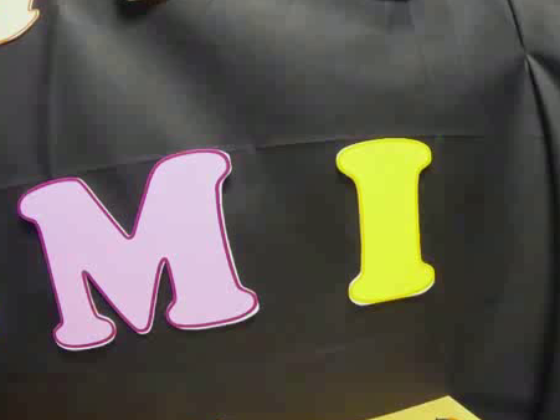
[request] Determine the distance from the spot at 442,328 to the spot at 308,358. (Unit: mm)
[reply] About 284 millimetres.
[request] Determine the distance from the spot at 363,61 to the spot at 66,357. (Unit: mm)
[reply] About 783 millimetres.
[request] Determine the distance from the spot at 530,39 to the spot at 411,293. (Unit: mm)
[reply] About 704 millimetres.
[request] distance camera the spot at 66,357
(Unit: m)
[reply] About 0.593 metres.
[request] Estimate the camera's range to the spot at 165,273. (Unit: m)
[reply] About 0.610 metres.
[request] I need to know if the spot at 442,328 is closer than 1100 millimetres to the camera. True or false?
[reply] True.
